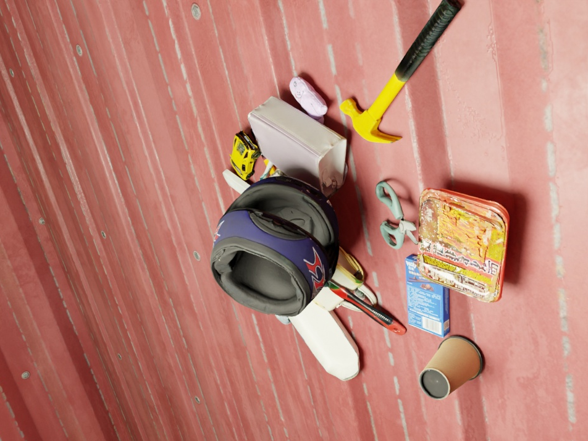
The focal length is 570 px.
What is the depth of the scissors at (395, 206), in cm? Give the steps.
Opposite edges: (383, 180), (400, 248)
Real size across the view: about 13.0 cm
Apparent size = sqrt((400 - 383)^2 + (248 - 180)^2) = 70 px
Depth = focal length * real size / apparent size = 570 * 13.0 / 70 = 105.9 cm
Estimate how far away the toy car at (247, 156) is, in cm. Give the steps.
Opposite edges: (243, 131), (243, 180)
Real size across the view: about 11.7 cm
Apparent size = 180 - 131 = 49 px
Depth = focal length * real size / apparent size = 570 * 11.7 / 49 = 136.1 cm
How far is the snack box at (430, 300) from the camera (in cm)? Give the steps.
Opposite edges: (415, 254), (418, 328)
Real size across the view: about 14.7 cm
Apparent size = sqrt((418 - 415)^2 + (328 - 254)^2) = 74 px
Depth = focal length * real size / apparent size = 570 * 14.7 / 74 = 113.2 cm
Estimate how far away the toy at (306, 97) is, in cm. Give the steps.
Opposite edges: (289, 81), (324, 121)
Real size across the view: about 10.4 cm
Apparent size = sqrt((324 - 289)^2 + (121 - 81)^2) = 53 px
Depth = focal length * real size / apparent size = 570 * 10.4 / 53 = 111.8 cm
